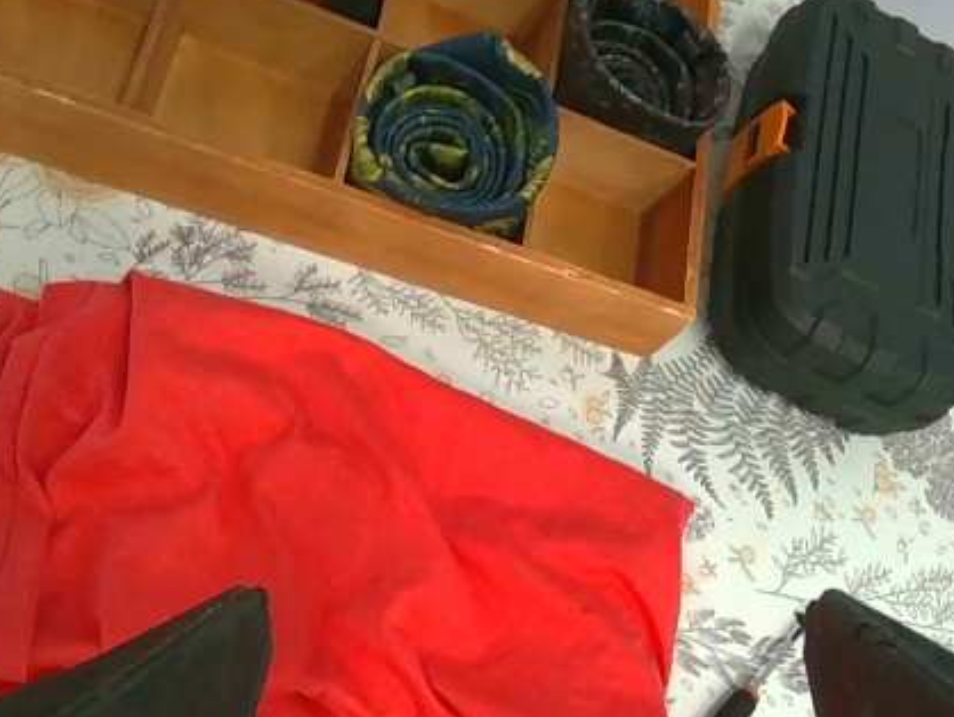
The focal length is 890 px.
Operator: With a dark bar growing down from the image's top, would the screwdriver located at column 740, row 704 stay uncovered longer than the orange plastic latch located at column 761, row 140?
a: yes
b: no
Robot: a
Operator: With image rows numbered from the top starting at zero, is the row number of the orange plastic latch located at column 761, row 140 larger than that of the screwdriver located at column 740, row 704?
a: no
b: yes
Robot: a
